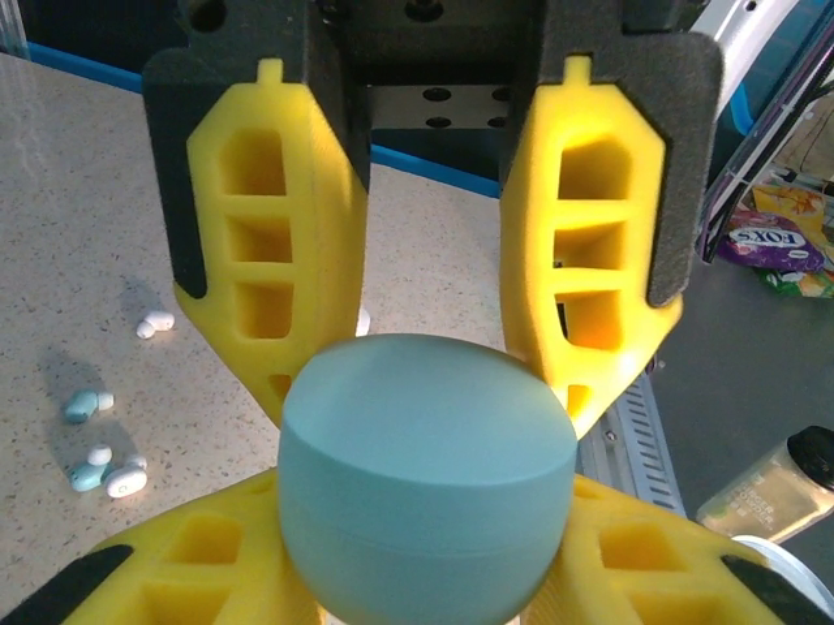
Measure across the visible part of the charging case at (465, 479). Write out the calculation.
Physical size ≈ 3.7 cm
Endpoints: (279, 479), (572, 479)
Size in pixels = 572 - 279 = 293 px
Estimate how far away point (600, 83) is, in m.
0.07
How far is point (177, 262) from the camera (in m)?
0.08
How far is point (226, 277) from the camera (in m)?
0.08
